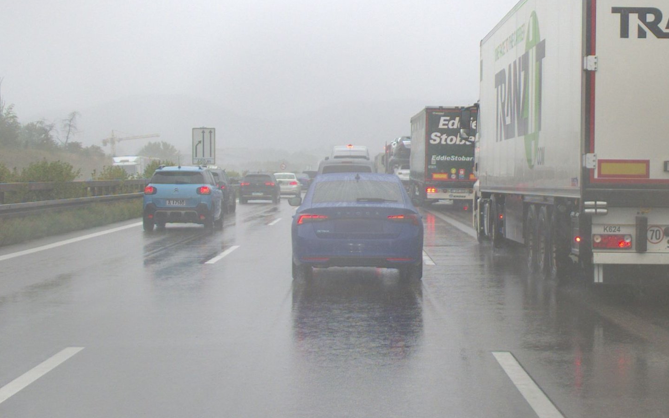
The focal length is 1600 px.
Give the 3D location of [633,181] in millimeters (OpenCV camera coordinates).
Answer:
(3178, -295, 16877)

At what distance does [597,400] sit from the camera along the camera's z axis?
1691cm

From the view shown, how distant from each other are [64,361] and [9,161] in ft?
75.9

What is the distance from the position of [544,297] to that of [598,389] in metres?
1.11

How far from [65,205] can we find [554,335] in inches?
905

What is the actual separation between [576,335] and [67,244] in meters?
16.5

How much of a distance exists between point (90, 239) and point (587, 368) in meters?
18.3

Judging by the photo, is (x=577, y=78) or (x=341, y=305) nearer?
(x=577, y=78)

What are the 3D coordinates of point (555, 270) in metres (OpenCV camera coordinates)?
(2.37, 0.66, 17.07)

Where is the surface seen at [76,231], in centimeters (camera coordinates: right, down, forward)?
(-602, 52, 3731)

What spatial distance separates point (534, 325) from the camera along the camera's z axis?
1695 cm

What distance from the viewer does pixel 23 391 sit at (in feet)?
35.2

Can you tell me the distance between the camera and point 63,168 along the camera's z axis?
39.2 metres

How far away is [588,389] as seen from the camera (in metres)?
16.8

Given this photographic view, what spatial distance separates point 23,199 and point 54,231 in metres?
0.97

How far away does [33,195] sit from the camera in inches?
1380

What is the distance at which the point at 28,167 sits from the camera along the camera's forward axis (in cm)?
3563

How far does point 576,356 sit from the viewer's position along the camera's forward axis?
55.4 feet

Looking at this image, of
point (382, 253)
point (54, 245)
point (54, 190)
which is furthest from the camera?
point (54, 190)

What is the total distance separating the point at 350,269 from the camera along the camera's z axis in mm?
20283

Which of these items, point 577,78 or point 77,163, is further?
point 77,163

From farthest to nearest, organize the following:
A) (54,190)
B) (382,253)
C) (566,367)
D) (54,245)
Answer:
(54,190) → (54,245) → (382,253) → (566,367)
